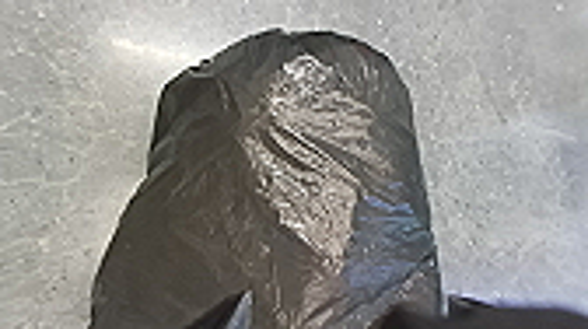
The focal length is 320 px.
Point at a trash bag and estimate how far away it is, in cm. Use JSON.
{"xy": [274, 218], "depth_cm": 20.1}
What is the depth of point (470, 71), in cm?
66.8
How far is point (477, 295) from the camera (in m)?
0.570
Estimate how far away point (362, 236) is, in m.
0.219
